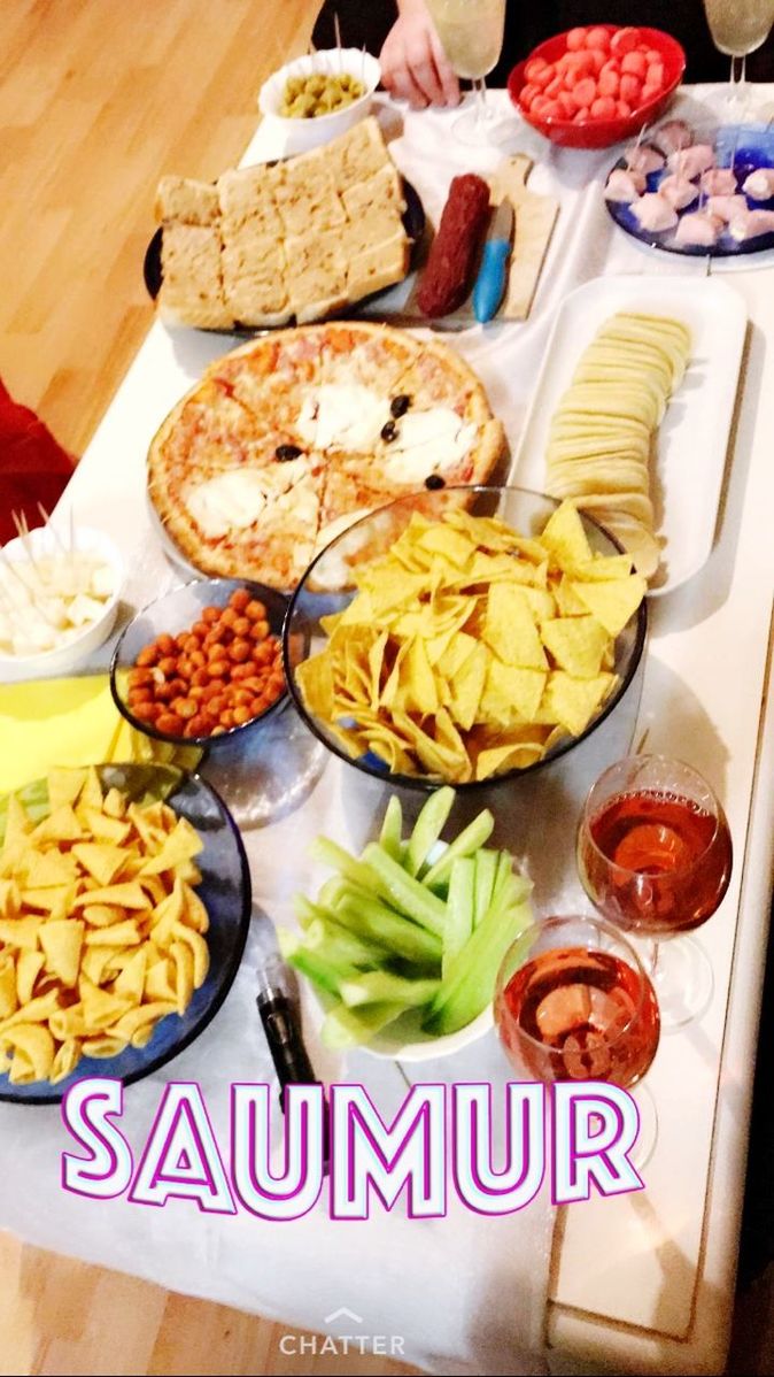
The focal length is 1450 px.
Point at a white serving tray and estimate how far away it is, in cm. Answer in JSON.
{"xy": [683, 416], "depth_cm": 115.8}
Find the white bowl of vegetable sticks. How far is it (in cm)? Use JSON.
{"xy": [410, 936], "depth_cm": 86.5}
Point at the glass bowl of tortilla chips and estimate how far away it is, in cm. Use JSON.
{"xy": [462, 635], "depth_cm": 93.5}
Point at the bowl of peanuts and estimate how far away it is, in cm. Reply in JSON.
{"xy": [202, 662], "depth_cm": 104.7}
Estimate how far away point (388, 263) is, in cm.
130.7
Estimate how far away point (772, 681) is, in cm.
101.1
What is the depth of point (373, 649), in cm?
94.5
